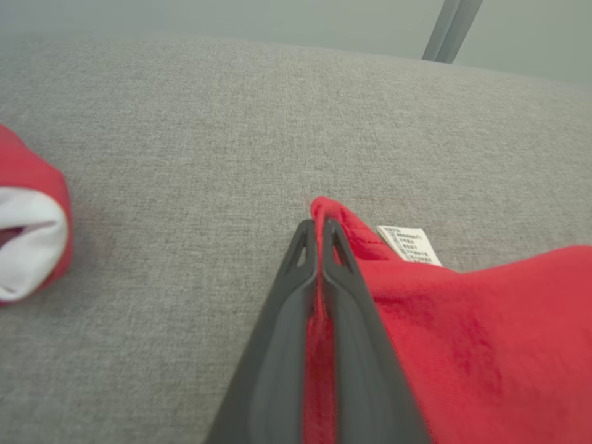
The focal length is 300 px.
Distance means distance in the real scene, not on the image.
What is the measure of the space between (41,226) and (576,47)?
862 mm

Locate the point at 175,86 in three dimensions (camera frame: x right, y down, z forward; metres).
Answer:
(-0.075, -0.085, 0.187)

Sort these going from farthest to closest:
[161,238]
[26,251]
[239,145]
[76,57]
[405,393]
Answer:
[76,57] → [239,145] → [161,238] → [26,251] → [405,393]

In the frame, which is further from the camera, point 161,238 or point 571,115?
point 571,115

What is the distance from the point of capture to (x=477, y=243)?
0.429ft

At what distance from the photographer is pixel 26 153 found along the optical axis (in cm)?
9.5

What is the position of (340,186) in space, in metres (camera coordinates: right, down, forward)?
(0.021, -0.017, 0.144)

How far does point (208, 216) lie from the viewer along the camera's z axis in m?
0.128

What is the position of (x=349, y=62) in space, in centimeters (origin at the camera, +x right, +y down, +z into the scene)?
(4.2, -12.7, 23.3)

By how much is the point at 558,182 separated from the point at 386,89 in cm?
12.2

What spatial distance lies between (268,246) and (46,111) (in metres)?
0.153

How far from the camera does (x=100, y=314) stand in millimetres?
103

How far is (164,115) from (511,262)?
188 millimetres

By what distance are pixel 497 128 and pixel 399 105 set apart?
68 millimetres

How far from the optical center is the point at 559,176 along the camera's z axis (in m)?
0.165

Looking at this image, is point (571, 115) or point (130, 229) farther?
point (571, 115)

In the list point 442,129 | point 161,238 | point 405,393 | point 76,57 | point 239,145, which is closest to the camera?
point 405,393

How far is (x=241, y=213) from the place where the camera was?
0.130 metres

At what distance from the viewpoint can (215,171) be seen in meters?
0.144

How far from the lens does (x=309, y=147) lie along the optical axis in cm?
16.0

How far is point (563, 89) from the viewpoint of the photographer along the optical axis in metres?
0.248
